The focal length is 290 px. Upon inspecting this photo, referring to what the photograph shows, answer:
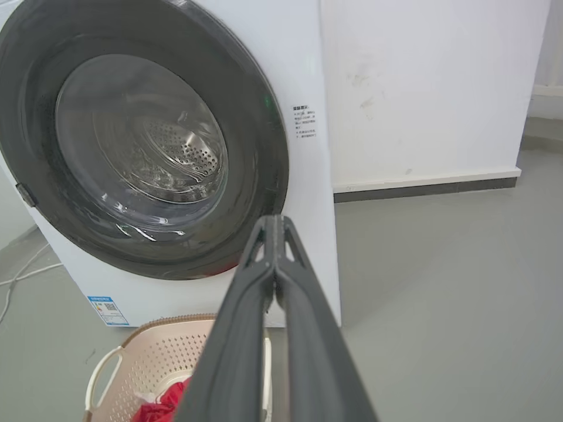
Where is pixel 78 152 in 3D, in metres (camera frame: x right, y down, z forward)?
(-0.372, -0.107, 0.511)

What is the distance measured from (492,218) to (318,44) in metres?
0.882

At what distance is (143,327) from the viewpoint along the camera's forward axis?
579mm

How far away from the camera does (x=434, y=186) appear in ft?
3.571

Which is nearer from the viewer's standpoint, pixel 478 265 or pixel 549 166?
pixel 478 265

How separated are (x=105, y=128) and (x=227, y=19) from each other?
0.976 feet

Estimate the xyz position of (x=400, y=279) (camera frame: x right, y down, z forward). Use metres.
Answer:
(0.318, 0.185, 0.796)

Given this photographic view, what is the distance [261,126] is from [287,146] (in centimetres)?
4.4

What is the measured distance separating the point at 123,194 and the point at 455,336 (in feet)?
2.497

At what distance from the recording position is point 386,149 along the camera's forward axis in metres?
1.037

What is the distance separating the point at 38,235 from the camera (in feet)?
4.190

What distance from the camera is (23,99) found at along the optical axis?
41.9 centimetres

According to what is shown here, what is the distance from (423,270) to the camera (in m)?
0.808

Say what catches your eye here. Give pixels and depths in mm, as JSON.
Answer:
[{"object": "white wall", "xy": [424, 88], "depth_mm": 922}]

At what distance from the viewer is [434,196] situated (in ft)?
3.601

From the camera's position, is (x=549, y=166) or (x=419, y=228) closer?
(x=419, y=228)

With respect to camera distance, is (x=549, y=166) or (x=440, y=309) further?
(x=549, y=166)

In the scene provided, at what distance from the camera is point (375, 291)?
77.3 cm
